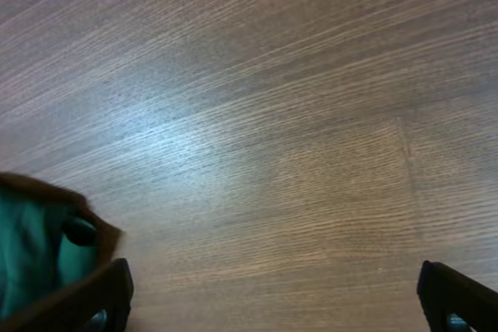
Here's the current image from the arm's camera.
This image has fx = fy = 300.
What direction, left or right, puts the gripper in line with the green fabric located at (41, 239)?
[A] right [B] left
B
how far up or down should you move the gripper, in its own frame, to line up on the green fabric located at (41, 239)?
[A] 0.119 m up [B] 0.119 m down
B
